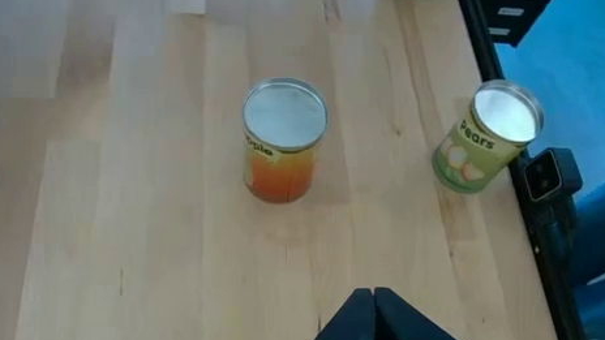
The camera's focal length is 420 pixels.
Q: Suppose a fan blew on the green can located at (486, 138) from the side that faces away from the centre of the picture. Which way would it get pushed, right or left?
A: left
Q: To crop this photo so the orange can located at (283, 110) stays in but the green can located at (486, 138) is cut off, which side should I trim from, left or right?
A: right
